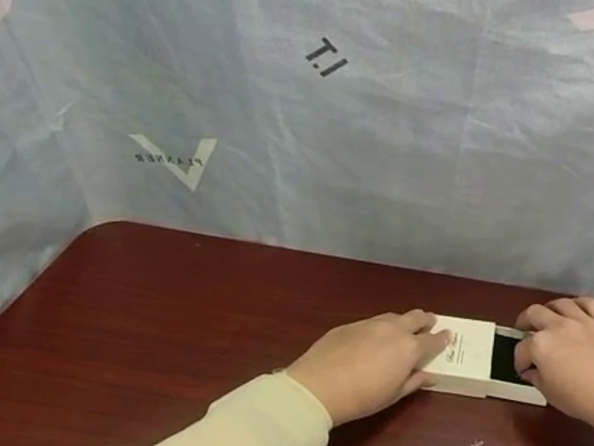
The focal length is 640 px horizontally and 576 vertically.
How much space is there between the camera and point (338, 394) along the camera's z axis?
0.509 metres

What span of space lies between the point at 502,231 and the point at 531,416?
20.9cm

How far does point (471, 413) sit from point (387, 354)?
0.446 feet

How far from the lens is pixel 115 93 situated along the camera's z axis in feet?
2.318

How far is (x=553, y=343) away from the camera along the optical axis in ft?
1.698

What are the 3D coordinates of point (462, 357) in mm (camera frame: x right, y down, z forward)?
(161, 149, 616)

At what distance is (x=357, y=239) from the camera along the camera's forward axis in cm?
74.5

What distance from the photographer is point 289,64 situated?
55.6 centimetres

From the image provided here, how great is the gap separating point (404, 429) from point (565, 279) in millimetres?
267

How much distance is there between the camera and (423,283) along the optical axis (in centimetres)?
75.0

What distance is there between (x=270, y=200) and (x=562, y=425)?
0.406 m

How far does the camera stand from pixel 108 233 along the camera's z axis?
2.802 feet

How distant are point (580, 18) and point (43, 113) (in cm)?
52.9

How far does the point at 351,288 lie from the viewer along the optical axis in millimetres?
763

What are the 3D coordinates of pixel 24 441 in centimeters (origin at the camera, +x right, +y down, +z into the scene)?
(-22.4, 20.8, 63.3)

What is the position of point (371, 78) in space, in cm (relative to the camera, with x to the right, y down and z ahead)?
(6.2, -13.5, 53.7)

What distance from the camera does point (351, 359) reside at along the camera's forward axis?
0.530 metres
